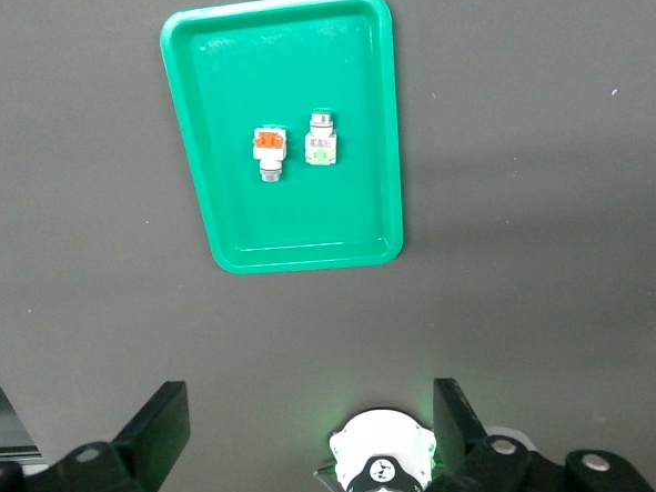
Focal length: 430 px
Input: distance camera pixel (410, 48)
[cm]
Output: Approximately 49.9 cm.
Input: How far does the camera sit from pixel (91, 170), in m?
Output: Approximately 0.597 m.
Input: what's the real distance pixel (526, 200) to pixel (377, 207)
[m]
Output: Approximately 0.196 m.
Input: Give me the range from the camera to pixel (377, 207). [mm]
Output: Approximately 581 mm.
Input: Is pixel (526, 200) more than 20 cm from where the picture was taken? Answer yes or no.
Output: Yes.
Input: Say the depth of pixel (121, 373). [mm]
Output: Approximately 746 mm.
